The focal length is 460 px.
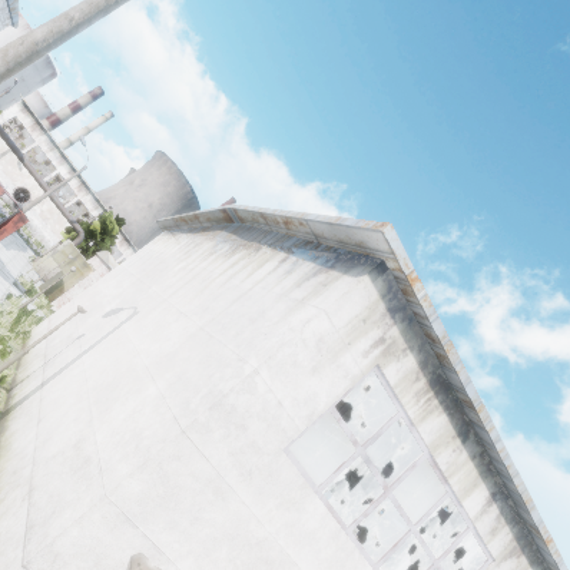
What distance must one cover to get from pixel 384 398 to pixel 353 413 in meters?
5.92

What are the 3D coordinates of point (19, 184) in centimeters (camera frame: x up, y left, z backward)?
(1289, 3406, -5526)

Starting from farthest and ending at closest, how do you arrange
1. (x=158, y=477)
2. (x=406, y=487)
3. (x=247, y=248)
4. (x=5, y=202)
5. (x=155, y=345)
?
1. (x=5, y=202)
2. (x=406, y=487)
3. (x=247, y=248)
4. (x=155, y=345)
5. (x=158, y=477)

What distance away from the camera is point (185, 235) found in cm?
1807

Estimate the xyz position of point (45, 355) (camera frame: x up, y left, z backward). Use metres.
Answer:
(-2.34, 7.94, -14.23)

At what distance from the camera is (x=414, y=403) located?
821 centimetres

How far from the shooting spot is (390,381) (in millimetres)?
7895

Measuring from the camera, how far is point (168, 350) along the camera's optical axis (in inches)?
356

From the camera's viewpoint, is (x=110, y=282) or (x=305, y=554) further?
(x=110, y=282)

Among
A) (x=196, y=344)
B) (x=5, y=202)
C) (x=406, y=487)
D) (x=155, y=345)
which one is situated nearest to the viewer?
(x=196, y=344)

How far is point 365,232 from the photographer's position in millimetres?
7399

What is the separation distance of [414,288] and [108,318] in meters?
9.97

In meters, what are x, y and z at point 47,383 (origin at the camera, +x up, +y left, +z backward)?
(-2.64, 6.38, -11.56)

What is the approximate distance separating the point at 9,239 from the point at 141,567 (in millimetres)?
40104

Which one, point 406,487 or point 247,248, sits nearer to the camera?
point 247,248

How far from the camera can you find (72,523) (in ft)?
19.0

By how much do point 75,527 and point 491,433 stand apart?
23.1ft

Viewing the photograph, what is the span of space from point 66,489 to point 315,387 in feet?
13.6

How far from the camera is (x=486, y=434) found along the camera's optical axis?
8656 mm

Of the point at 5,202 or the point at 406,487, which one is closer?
the point at 406,487

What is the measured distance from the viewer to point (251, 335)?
7.65m

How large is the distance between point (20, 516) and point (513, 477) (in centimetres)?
864

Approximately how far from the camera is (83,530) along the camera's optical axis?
5.86m
